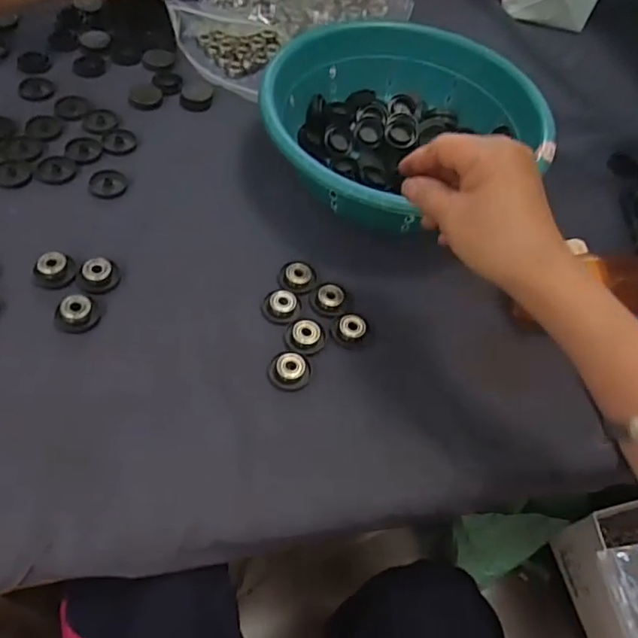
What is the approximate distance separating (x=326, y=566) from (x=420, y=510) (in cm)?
47.2

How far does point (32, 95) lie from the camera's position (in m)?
0.58

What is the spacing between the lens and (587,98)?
0.68 metres

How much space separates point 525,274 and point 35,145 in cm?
47.1

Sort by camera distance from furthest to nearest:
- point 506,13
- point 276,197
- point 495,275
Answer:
point 506,13
point 276,197
point 495,275

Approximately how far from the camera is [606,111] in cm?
66.5

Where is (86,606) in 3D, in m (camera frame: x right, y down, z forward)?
(-0.168, 0.207, 0.403)

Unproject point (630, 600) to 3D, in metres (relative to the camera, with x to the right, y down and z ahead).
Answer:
(0.320, 0.290, 0.574)

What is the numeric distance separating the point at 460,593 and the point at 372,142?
43.2 cm

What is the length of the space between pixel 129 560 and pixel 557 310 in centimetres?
29.7

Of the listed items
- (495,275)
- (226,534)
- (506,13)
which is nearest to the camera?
(495,275)

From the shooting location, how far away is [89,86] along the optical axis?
0.60 m

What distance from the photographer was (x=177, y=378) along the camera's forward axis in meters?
0.41

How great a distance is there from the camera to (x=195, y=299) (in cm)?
45.4

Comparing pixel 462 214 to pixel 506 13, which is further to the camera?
pixel 506 13

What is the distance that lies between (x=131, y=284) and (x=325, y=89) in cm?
30.1

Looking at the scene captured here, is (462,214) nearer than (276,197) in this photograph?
Yes

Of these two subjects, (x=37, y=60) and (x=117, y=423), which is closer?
(x=117, y=423)

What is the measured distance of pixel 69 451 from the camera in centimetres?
36.3

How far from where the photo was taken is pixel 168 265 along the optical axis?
0.47 m

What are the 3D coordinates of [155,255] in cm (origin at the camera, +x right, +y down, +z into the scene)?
(-13.9, -5.4, 47.4)

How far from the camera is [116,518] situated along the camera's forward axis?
354 millimetres

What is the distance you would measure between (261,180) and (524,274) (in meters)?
0.31
